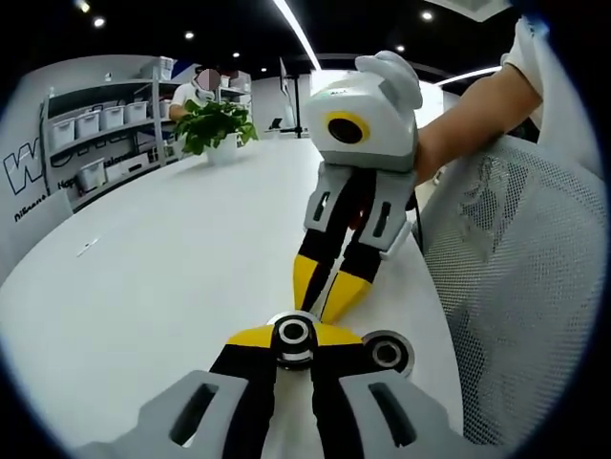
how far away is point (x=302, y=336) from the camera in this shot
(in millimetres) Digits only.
121
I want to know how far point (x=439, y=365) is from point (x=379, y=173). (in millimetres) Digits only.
156
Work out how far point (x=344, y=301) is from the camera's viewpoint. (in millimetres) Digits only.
128
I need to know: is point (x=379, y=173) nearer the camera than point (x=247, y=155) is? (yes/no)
Yes
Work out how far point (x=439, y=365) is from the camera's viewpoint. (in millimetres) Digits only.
100
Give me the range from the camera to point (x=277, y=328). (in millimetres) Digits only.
125
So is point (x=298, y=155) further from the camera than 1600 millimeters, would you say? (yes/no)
No
